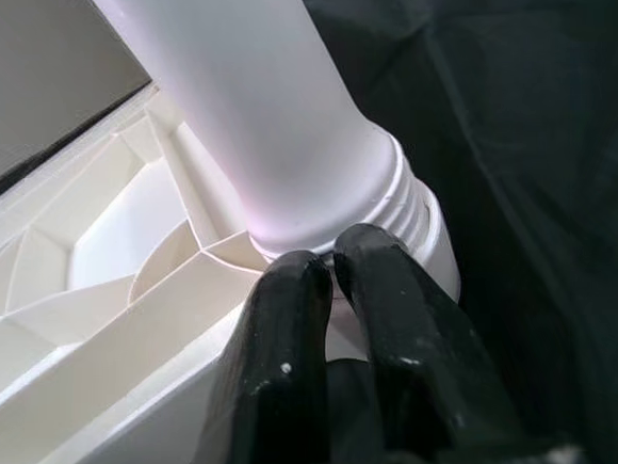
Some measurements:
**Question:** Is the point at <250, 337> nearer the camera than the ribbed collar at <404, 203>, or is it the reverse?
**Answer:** the point at <250, 337>

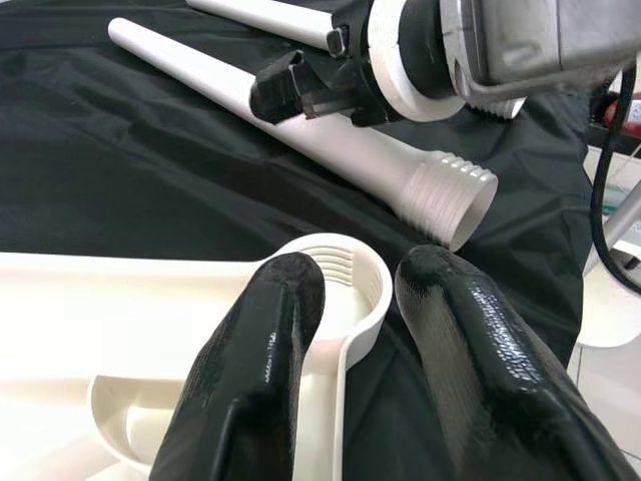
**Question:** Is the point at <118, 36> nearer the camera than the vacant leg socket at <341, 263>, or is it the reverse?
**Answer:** the vacant leg socket at <341, 263>

